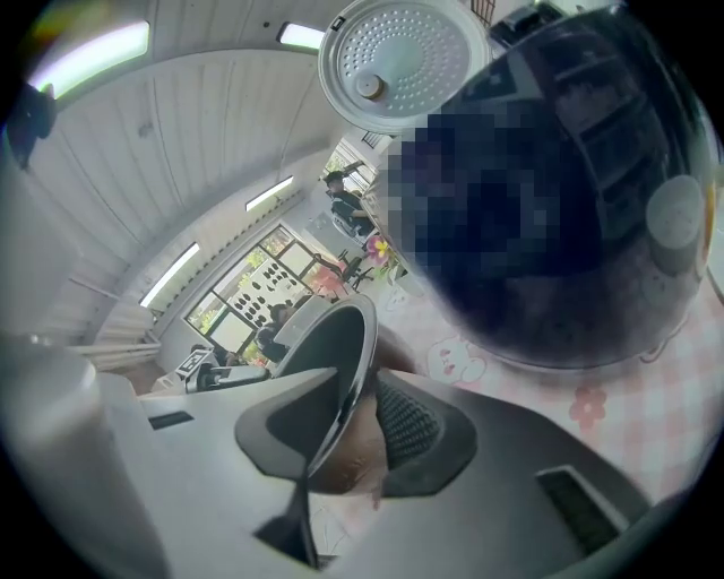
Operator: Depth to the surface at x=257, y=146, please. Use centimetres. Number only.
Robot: 188.5
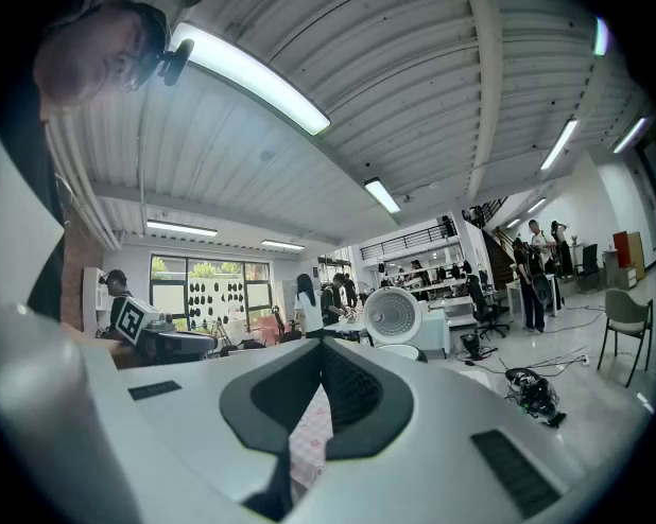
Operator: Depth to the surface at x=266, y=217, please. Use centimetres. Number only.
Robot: 309.4
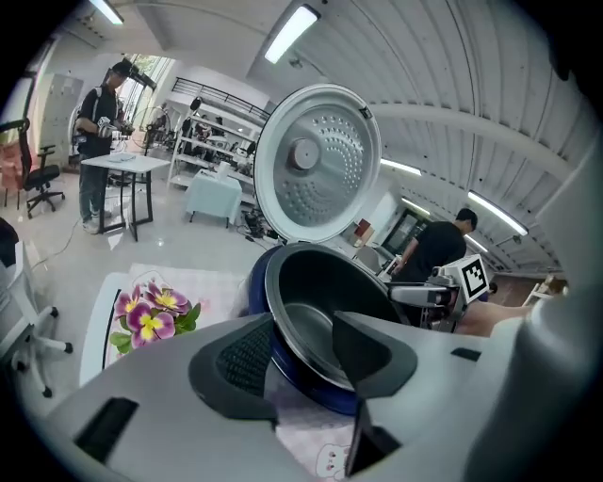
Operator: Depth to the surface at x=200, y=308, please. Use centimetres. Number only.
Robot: 17.0
